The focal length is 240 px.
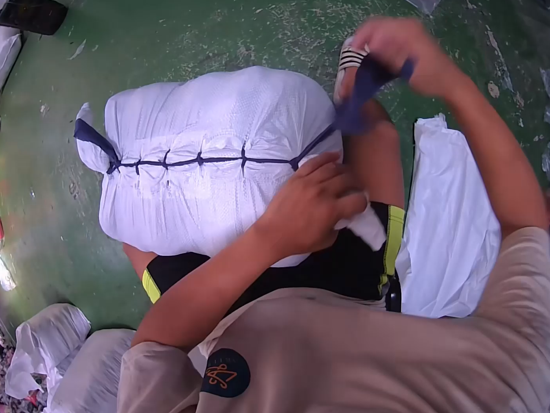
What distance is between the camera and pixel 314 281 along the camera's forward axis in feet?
3.29

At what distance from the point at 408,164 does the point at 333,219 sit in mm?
752

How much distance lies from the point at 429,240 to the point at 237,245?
2.857 feet

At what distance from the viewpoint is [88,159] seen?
335 mm

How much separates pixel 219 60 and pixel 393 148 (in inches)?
30.40

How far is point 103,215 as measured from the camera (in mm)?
379

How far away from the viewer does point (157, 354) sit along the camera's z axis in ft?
0.69

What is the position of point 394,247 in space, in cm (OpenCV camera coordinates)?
(21.2, 7.2, 38.8)

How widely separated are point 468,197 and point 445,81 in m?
0.80

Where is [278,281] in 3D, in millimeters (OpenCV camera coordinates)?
(14, 318, 1003)

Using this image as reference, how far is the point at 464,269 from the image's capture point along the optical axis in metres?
0.77

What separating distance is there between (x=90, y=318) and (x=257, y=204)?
198.6 centimetres

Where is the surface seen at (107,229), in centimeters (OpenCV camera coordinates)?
(-32.4, 4.0, 38.3)

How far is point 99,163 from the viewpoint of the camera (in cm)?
33.5

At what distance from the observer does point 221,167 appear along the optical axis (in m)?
0.32

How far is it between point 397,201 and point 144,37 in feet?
4.07

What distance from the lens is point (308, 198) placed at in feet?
0.87

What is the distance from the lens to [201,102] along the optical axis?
0.32 metres
